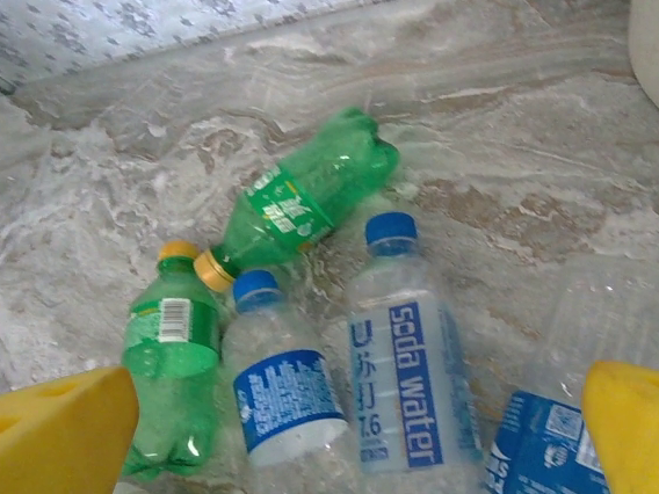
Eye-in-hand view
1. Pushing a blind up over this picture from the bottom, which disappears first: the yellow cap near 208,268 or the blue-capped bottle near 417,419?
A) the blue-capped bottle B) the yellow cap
A)
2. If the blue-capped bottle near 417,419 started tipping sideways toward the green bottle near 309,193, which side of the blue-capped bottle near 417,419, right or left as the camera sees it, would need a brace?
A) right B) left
B)
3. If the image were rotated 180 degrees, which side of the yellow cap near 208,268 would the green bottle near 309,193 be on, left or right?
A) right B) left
B)
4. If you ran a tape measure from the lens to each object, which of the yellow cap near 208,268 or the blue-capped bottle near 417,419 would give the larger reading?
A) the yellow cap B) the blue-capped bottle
A)
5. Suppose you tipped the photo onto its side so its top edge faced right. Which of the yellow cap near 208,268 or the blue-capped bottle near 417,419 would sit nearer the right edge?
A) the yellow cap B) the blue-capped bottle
A)
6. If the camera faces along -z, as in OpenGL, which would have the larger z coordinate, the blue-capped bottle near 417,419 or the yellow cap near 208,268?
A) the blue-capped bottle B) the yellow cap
A)
